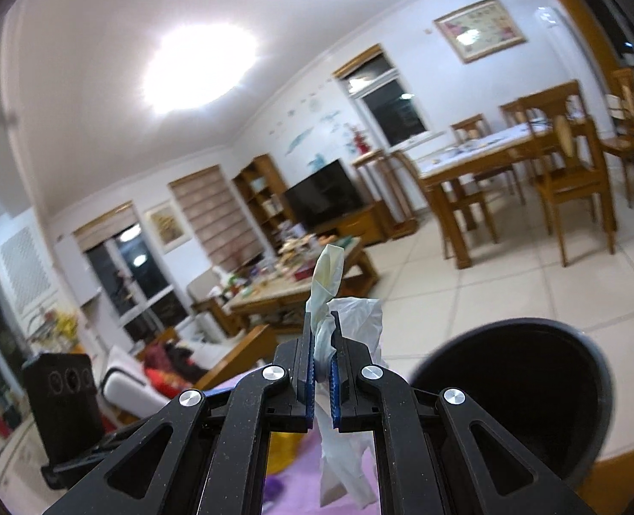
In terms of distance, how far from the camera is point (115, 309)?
9.569 ft

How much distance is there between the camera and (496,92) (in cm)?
221.7

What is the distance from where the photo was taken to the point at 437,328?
1.517 metres

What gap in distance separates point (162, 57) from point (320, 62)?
2.421 meters

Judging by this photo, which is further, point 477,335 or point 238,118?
point 238,118

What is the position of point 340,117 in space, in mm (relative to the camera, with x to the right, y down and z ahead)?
(346, -2085, 3569)

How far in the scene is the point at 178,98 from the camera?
7.430 feet

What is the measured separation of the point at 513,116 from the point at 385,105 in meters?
1.786

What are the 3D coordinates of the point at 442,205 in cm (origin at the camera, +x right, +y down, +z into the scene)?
(92.7, -38.5, 179.1)

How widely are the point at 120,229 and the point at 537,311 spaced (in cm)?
478.1

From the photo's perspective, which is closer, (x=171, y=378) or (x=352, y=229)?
(x=171, y=378)

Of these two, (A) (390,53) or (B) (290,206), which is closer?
(A) (390,53)

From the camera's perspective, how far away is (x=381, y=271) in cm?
279.5

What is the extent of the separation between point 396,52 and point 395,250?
2.695 meters

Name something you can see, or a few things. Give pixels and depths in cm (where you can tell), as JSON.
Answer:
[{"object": "black bin", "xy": [524, 383]}, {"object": "sofa", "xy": [132, 383], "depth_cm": 93.0}, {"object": "cluttered coffee table", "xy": [298, 285], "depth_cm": 223.1}, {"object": "glowing ceiling lamp", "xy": [200, 67], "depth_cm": 214.1}]

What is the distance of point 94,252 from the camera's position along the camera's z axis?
9.377 ft

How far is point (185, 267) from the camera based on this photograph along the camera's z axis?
3886 millimetres

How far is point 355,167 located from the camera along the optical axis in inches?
130.74
